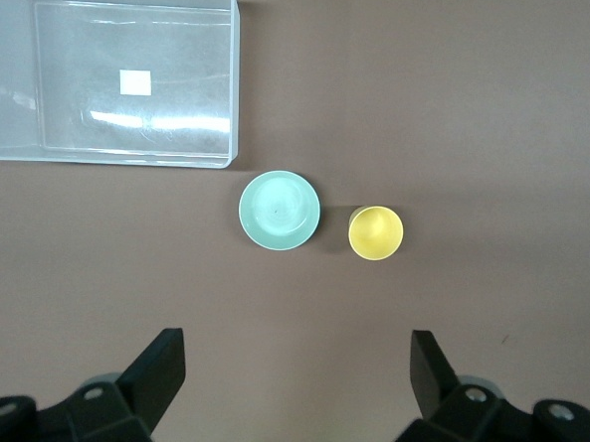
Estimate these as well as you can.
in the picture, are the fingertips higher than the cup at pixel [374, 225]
No.
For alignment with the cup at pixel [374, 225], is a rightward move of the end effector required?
Yes.
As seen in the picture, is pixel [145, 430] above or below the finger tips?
Below.
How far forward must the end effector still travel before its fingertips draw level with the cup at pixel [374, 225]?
43.5 centimeters.
